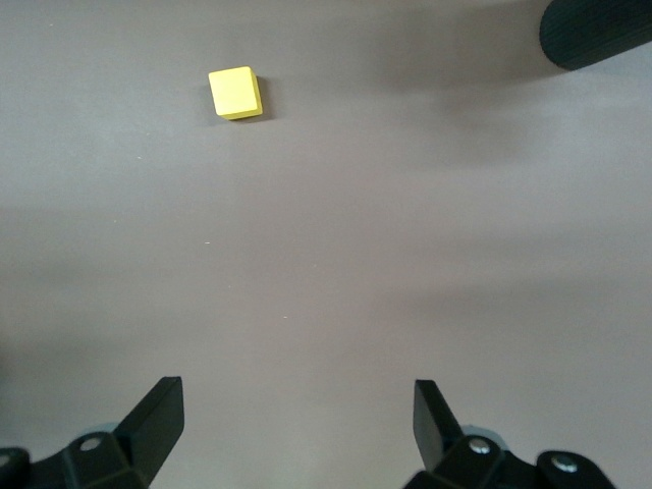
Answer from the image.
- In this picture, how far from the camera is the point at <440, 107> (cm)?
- approx. 50.6 centimeters
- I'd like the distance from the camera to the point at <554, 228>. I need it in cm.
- approx. 53.7 centimeters
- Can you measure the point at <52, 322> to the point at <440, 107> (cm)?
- approx. 62.7 centimeters
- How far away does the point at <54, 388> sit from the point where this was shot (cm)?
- approx. 59.8 centimeters
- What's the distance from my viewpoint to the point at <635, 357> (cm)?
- approx. 57.5 centimeters
